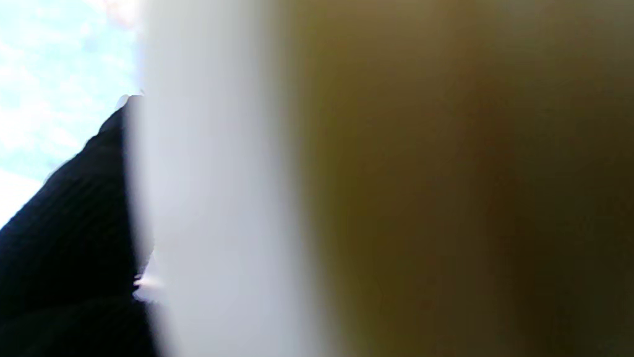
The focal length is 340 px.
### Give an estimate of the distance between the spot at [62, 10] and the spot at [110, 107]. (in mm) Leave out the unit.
109

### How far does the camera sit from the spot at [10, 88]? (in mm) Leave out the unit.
236

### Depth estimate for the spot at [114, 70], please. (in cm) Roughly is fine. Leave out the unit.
20

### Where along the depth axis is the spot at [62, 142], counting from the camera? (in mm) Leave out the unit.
345

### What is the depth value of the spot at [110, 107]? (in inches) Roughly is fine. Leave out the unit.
10

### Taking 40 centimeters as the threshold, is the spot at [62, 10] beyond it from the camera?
Nope

